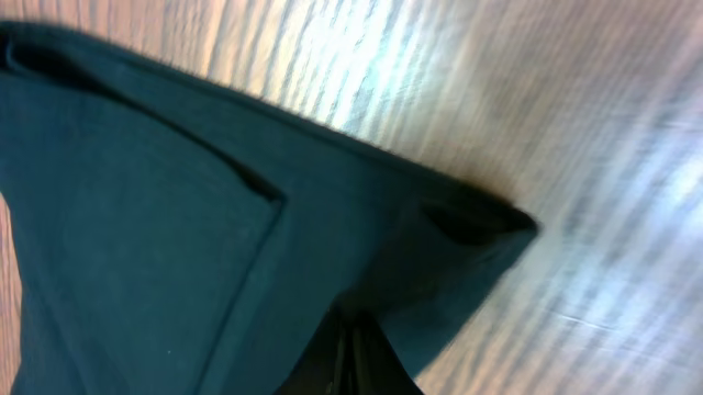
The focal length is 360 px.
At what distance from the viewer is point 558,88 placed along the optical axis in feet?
0.415

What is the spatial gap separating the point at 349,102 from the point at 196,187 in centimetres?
9.2

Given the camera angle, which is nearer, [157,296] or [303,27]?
[303,27]

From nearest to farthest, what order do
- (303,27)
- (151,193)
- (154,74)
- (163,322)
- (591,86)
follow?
(591,86) → (303,27) → (154,74) → (151,193) → (163,322)

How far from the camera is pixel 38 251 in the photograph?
0.230m

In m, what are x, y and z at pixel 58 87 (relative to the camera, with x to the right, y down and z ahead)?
(-0.156, -0.059, 0.190)

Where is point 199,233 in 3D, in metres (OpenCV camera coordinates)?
(-0.079, 0.020, 0.188)

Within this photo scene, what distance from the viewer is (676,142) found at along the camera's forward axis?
122mm

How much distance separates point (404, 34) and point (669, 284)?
0.460 feet

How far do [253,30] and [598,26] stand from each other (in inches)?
5.07

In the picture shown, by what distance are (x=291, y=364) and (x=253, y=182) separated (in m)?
0.103

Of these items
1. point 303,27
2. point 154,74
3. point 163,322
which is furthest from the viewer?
point 163,322

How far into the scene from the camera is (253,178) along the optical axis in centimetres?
17.2

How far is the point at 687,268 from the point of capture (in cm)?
13.3

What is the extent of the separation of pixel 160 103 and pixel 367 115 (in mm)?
104

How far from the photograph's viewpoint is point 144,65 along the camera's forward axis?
6.67 inches

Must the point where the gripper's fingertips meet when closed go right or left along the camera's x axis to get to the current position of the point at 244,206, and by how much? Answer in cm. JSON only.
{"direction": "left", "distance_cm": 5.1}

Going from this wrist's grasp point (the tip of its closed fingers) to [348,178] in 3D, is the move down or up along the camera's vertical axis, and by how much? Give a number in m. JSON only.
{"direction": "up", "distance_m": 0.043}

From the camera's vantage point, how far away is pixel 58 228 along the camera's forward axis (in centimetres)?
21.9

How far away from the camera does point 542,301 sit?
15.2 centimetres

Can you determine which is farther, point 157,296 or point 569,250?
point 157,296

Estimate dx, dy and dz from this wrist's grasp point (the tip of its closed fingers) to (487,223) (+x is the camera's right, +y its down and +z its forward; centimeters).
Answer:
(5.6, -2.4, 4.9)

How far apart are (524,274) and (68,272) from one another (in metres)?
0.266

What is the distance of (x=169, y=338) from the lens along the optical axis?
0.705 feet

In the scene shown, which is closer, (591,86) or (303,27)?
(591,86)

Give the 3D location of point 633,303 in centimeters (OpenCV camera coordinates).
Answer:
(11.5, 4.3, 14.2)

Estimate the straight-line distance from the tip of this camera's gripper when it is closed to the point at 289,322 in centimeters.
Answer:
10.2
